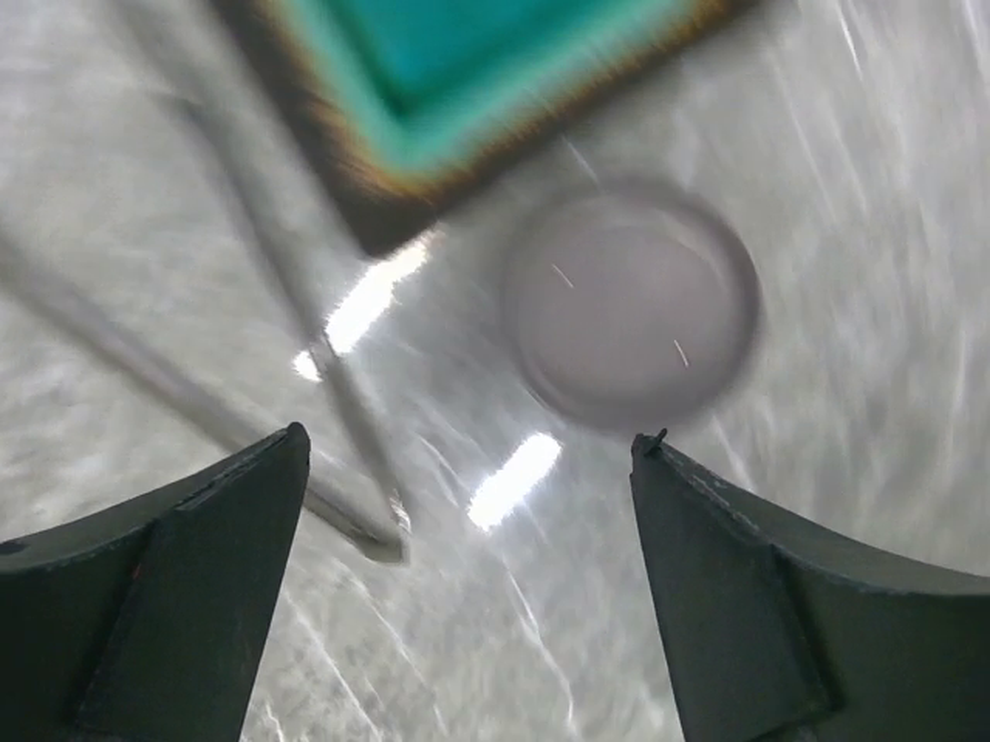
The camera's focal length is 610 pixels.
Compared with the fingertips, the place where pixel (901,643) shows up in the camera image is lower.
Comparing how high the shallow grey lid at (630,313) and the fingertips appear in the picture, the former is higher.
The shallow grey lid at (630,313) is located 15.4 cm from the end effector's fingertips.
